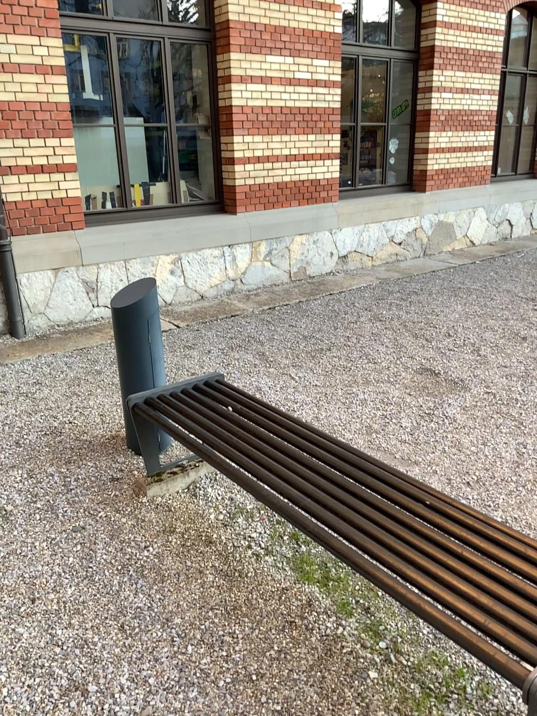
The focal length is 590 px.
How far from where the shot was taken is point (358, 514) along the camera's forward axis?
1.93m

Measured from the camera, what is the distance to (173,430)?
2.55 meters

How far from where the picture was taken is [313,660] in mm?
1973

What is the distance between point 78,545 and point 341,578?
3.69ft

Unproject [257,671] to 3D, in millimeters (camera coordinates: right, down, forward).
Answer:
(-33, 1049, 1934)

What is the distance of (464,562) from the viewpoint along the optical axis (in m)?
1.70

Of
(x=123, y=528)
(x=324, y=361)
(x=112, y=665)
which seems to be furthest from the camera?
(x=324, y=361)

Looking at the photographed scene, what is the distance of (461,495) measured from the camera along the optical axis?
289cm

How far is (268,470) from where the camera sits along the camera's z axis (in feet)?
7.24

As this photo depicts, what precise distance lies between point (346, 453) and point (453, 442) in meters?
1.34

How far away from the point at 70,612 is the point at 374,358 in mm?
3125

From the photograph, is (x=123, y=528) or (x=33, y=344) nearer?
(x=123, y=528)

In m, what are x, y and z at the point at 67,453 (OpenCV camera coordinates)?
(-1.11, 0.57, 3.29)

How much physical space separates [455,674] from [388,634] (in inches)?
9.8

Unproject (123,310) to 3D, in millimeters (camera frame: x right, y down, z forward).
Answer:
(-744, -205, 3053)

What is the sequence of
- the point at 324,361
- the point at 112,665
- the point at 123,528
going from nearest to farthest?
the point at 112,665 < the point at 123,528 < the point at 324,361

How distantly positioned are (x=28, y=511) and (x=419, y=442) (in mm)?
2122

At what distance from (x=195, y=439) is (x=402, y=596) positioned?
113 centimetres

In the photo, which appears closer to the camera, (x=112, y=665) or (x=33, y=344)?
(x=112, y=665)

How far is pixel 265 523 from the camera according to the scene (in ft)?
8.89

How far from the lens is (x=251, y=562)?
96.5 inches

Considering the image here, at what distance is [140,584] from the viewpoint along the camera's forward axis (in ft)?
7.61
